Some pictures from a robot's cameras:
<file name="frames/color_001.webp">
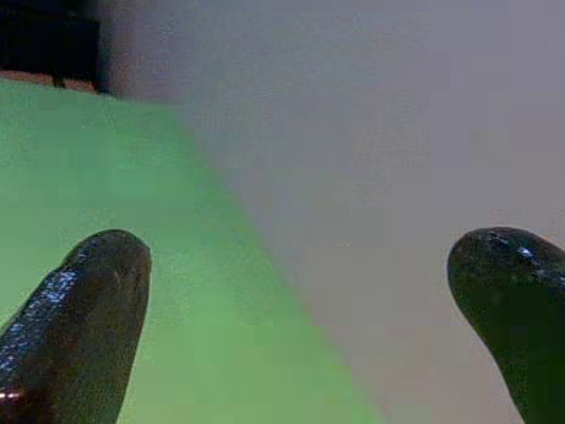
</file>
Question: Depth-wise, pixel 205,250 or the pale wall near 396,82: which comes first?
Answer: The pale wall near 396,82.

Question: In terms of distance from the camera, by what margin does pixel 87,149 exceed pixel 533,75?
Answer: Approximately 0.225 m.

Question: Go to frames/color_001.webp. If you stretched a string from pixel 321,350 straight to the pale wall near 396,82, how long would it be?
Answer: Approximately 0.166 m.

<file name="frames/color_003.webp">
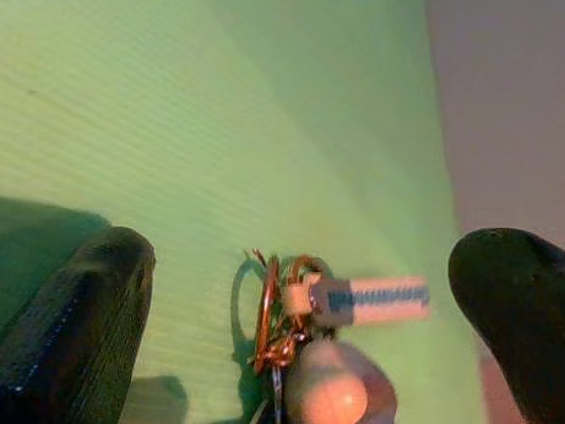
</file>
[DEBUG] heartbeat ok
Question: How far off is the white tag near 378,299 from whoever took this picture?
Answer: Approximately 0.146 m.

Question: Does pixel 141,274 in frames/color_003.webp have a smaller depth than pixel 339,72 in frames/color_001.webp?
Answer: Yes.

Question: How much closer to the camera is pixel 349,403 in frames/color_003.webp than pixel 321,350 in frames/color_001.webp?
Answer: 0.190 m.

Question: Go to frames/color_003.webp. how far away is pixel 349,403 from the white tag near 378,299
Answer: Approximately 0.039 m.

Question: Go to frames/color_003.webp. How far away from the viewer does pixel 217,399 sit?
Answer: Approximately 0.114 m.

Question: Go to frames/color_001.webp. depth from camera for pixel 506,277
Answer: Approximately 0.086 m.

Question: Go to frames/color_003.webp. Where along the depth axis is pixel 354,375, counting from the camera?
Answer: Approximately 0.120 m.

